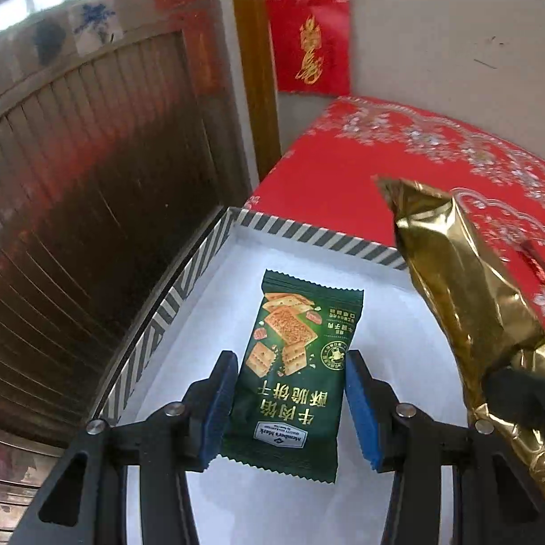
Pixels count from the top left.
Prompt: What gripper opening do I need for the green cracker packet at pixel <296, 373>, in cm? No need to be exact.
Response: 4 centimetres

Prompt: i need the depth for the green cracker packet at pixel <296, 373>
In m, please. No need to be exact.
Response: 0.11 metres

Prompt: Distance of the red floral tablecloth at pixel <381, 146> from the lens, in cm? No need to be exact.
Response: 33 centimetres

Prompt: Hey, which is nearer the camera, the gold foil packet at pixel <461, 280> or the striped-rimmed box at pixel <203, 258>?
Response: the gold foil packet

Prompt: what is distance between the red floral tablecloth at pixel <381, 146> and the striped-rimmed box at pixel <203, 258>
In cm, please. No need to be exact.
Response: 30 centimetres

